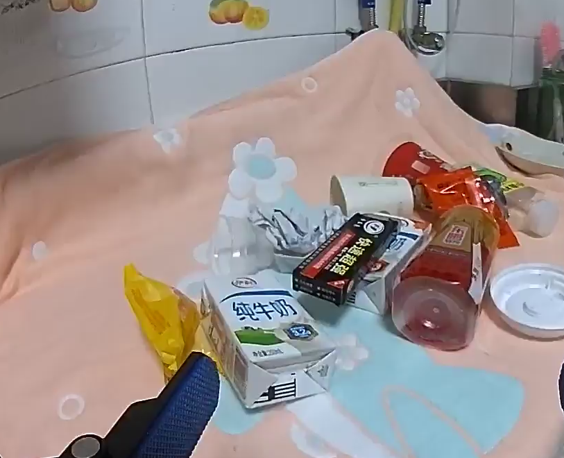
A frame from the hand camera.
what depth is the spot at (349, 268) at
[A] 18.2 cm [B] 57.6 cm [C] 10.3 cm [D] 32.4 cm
[D]
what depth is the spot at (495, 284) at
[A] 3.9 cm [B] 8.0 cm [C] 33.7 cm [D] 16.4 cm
[C]
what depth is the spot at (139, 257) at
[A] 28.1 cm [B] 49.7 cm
[B]
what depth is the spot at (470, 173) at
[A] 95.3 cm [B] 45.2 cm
[B]
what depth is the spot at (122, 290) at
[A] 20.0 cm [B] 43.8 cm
[B]
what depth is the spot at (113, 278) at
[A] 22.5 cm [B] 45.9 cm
[B]
